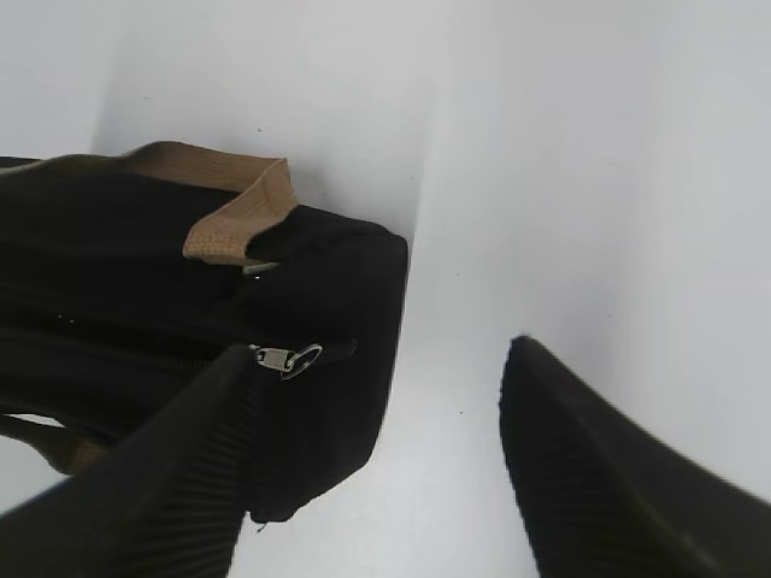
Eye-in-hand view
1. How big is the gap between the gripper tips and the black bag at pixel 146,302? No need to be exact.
0.15m.
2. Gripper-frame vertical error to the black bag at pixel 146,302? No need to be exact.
Down 0.04m.
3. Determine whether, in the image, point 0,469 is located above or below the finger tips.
Below.
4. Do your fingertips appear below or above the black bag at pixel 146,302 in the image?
Below.
